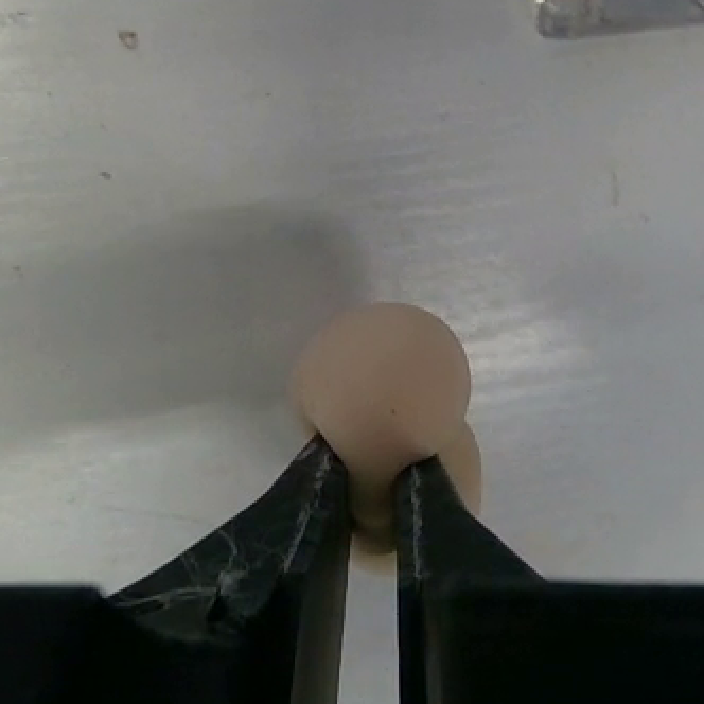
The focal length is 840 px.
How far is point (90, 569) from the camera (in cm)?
17.0
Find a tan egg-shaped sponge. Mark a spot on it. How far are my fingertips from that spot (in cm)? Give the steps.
Where the fingertips would meet: at (373, 459), depth ≈ 14.9 cm
Tan egg-shaped sponge: at (382, 380), depth ≈ 13.1 cm
Ahead = object depth - fingertip depth = 13.1 - 14.9 = -1.8 cm
Right of the fingertips ≈ 0.2 cm
Down from the fingertips ≈ -1.4 cm
Distance = sqrt(ahead^2 + right^2 + down^2) = sqrt((-1.8)^2 + 0.2^2 + (-1.4)^2) = 2.3 cm
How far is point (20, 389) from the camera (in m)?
0.152
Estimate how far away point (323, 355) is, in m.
0.140
